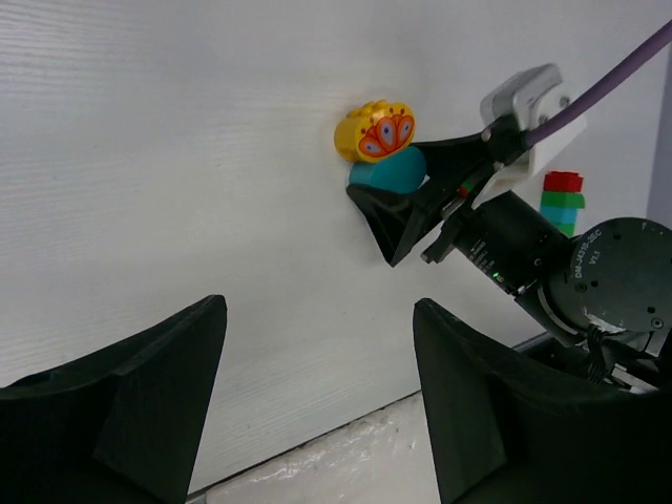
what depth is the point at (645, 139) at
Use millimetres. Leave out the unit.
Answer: 623
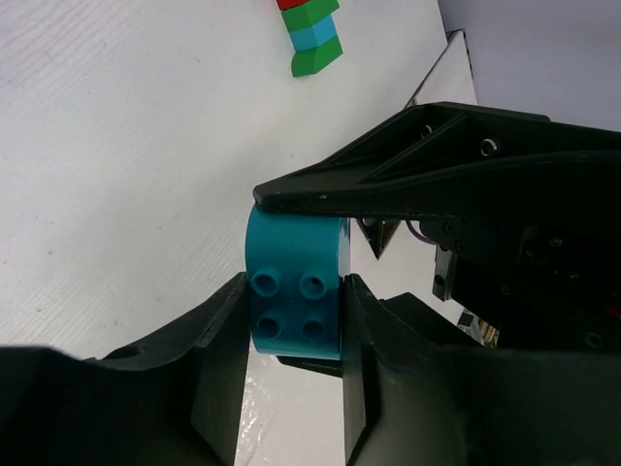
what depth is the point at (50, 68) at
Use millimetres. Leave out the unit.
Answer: 235
